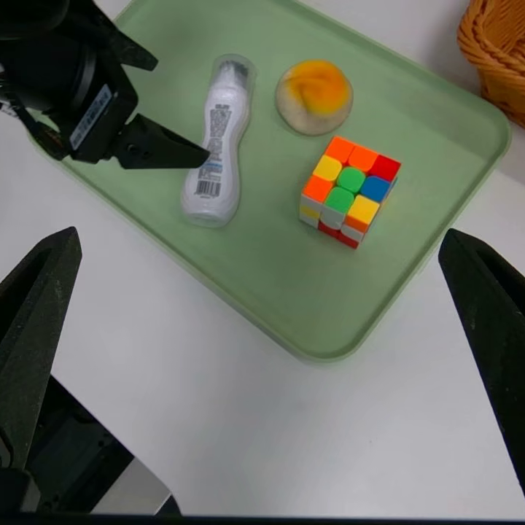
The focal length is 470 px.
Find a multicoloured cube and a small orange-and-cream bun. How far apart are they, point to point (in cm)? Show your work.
Multicoloured cube: at (354, 173), depth: about 35.0 cm
Small orange-and-cream bun: at (312, 92), depth: about 39.4 cm
Gap in the image plane: about 8.0 cm
Depth gap = 39.4 - 35.0 = 4.4 cm
Total distance = sqrt(gap in the image plane^2 + depth gap^2) = sqrt(8.0^2 + 4.4^2) = 9.1 cm
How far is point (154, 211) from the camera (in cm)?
42.7
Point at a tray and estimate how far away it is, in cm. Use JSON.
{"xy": [312, 289], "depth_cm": 38.8}
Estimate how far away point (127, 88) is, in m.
0.24
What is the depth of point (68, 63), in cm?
24.6
